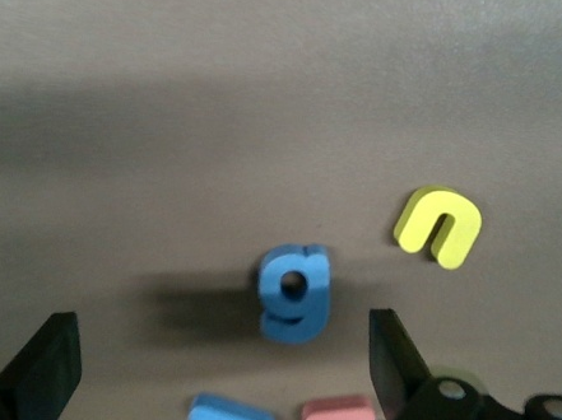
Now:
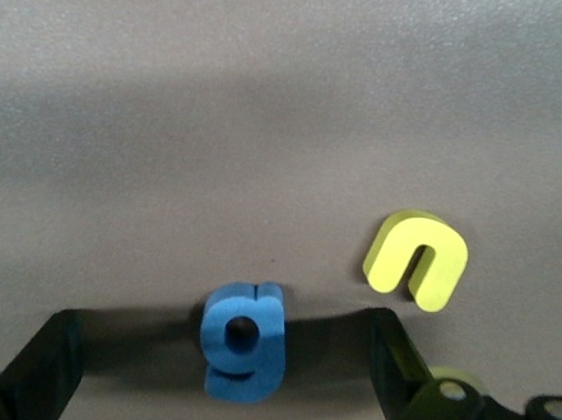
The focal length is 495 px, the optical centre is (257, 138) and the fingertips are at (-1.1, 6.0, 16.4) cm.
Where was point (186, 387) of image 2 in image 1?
[240, 330]
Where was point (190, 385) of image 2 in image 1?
[244, 328]
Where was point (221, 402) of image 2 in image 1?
[274, 342]
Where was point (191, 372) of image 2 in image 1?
[247, 317]
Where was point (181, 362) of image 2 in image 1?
[237, 308]
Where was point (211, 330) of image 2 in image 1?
[268, 282]
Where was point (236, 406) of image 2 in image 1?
[286, 345]
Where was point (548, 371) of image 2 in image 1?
[547, 321]
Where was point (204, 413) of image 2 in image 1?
[255, 353]
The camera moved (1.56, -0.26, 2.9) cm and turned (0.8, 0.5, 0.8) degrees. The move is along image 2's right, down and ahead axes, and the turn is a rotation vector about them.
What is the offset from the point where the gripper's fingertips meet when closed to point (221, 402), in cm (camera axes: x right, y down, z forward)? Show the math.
In image 1: (274, 342)
Lens distortion: small
Without the rotation = (274, 342) rotated by (-0.8, -0.5, -0.8) degrees = (273, 350)
Shift in x = 273 - 221 = 52 px
Pixels from centre = 273 - 257 = 16 px
Depth = (focal length * move right - pixels from centre * move ahead) / shift = (495 * 1.56 - 16 * 2.9) / 52 = (772.2 - 46.4) / 52 = 725.8 / 52 = 14.0 cm
Right of the camera = (x - centre x) * depth / focal length = (221 - 257) * 14.0 / 495 = -1.0 cm
Down from the camera = (y - centre y) * depth / focal length = (402 - 138) * 14.0 / 495 = 7.5 cm
Offset = (right, down, depth) - fingertips = (-1.0, 7.5, 14.0) - (-1.1, 6.0, 16.4) = (0.1, 1.5, -2.4) cm
Between the fingers? maybe
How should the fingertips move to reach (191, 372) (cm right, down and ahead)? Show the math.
In image 1: (247, 317)
Lens distortion: small
Without the rotation = (247, 317) rotated by (-0.8, -0.5, -0.8) degrees = (245, 325)
Shift in x = 245 - 191 = 54 px
Pixels from centre = 245 - 257 = -12 px
Depth = (focal length * move right - pixels from centre * move ahead) / shift = (495 * 1.56 - (-12) * 2.9) / 54 = (772.2 - (-34.8)) / 54 = 807 / 54 = 14.9 cm
Right of the camera = (x - centre x) * depth / focal length = (191 - 257) * 14.9 / 495 = -2.0 cm
Down from the camera = (y - centre y) * depth / focal length = (372 - 138) * 14.9 / 495 = 7.0 cm
Offset = (right, down, depth) - fingertips = (-2.0, 7.0, 14.9) - (-1.1, 6.0, 16.4) = (-0.9, 1.0, -1.5) cm
Between the fingers? yes
